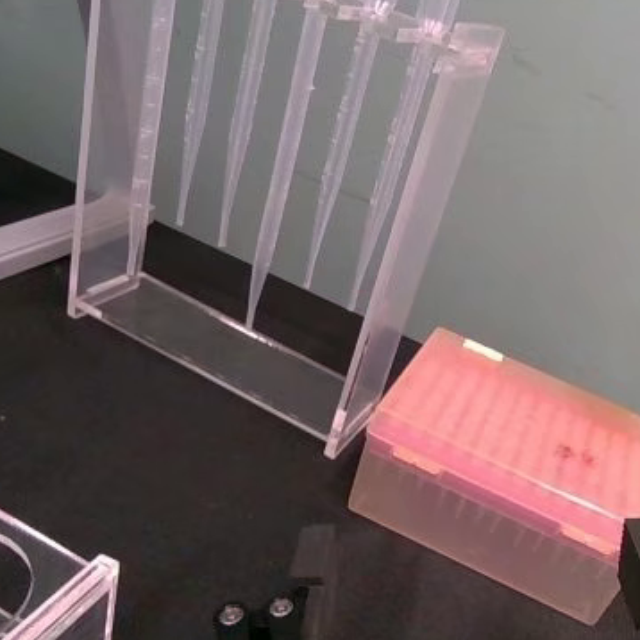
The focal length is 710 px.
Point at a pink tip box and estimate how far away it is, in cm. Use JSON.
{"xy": [512, 471], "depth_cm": 26.9}
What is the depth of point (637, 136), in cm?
62.8
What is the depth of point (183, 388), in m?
0.34
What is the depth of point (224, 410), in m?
0.33
